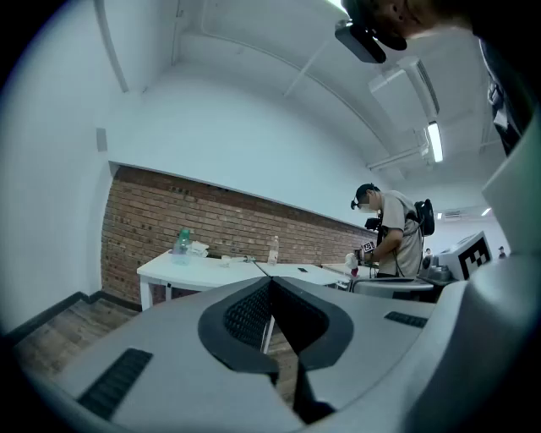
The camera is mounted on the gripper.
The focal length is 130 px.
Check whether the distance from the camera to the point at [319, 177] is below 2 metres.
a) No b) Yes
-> b
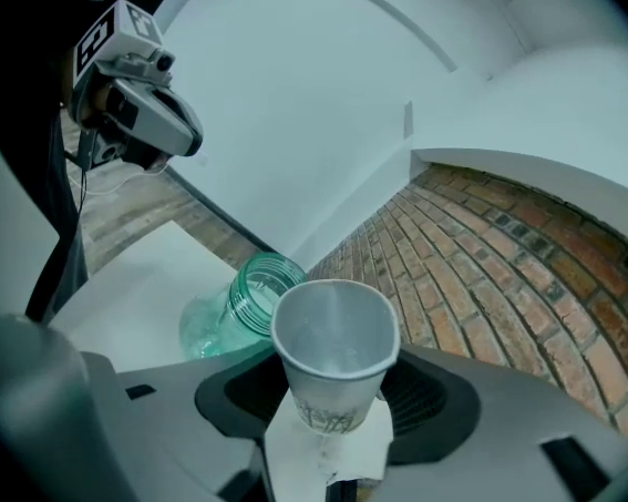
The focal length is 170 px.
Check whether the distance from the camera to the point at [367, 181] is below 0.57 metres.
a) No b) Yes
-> a
